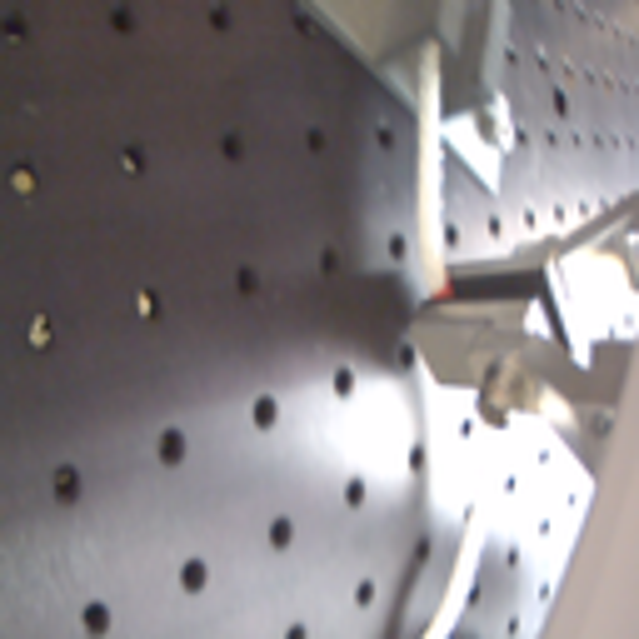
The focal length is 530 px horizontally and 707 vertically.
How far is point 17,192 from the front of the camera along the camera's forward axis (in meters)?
0.092

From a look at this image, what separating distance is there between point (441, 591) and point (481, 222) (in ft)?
0.313

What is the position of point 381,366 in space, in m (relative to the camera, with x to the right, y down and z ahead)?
(0.016, 0.009, 0.147)

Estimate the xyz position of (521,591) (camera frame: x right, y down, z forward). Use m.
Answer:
(0.082, 0.083, 0.196)

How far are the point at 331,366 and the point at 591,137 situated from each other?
17.1 centimetres

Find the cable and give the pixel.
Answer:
(431, 177)

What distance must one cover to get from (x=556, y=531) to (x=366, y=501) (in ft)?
0.381

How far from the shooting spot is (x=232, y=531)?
0.398 feet

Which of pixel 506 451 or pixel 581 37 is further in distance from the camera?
pixel 581 37

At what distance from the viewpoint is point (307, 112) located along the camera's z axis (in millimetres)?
131

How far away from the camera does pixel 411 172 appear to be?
153 mm

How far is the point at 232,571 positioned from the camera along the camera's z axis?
0.121 metres

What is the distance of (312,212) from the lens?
133 mm

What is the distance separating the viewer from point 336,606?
5.52 inches

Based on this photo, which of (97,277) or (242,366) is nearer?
(97,277)

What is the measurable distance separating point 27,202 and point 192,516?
0.063 m

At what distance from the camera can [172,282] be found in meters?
0.112

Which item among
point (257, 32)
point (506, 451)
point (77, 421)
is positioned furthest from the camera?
point (506, 451)
